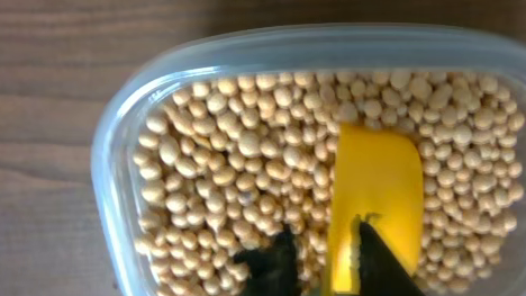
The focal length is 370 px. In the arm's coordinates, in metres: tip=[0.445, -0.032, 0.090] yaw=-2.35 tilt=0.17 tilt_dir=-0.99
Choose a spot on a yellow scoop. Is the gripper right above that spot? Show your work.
Yellow scoop: at (378, 166)
Going straight down, the gripper lands at: (311, 190)
Error right in the image ≈ 0.022 m
Error up in the image ≈ 0.015 m
Image right, in the arm's axes = (cos(yaw), sin(yaw)) = (cos(-2.35), sin(-2.35)) = (-0.703, -0.711)
Image up, in the arm's axes = (-sin(yaw), cos(yaw)) = (0.711, -0.703)
Move = error right × image right + error up × image up = 0.022 × (-0.703, -0.711) + 0.015 × (0.711, -0.703) = (-0.005, -0.026) m
Target = tip + move = (0.445, -0.032) + (-0.005, -0.026) = (0.440, -0.058) m
Distance to move = √((-0.005)² + (-0.026)²) = 0.026 m
Lined up (within 0.02 m)? 0.026 ≥ 0.02, so no
